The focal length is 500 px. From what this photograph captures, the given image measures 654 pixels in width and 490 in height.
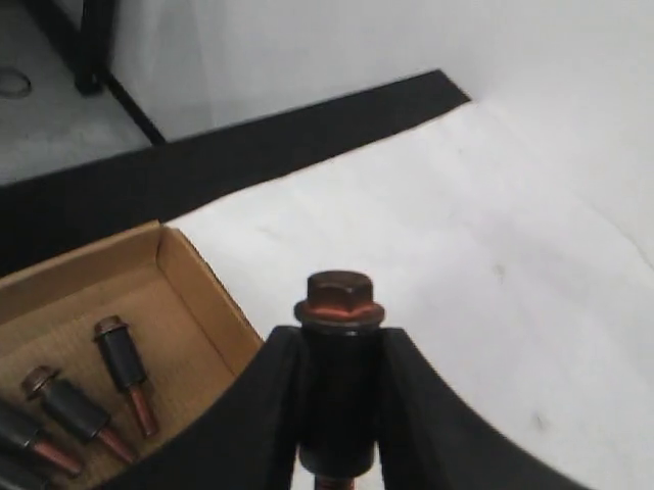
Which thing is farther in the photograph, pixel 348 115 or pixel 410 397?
pixel 348 115

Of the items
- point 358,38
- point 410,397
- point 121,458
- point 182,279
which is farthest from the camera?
point 358,38

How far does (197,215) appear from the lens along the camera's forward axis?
1.241 ft

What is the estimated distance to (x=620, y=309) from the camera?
54.5 centimetres

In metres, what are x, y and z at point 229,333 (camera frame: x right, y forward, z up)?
(-0.062, 0.317, -0.069)

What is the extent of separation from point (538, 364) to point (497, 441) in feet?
1.379

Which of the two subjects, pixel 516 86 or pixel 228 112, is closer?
pixel 516 86

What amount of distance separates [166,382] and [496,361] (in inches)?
10.66

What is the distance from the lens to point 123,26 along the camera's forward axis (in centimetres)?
116.1

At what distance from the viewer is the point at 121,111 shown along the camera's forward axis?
1.273 metres

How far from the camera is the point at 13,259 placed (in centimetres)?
30.5

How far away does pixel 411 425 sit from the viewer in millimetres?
78

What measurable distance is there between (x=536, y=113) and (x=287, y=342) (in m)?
0.582

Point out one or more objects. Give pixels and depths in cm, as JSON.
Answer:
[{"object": "box", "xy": [204, 281], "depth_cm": 31.8}, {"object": "black sleeve", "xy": [339, 388], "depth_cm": 10.4}]

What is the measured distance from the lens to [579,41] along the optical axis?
1.745 feet

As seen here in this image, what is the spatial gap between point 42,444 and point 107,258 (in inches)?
4.16

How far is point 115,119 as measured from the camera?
1.255 metres

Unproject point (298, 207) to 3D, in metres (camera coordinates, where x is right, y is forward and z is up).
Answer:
(-0.025, 0.427, 0.013)
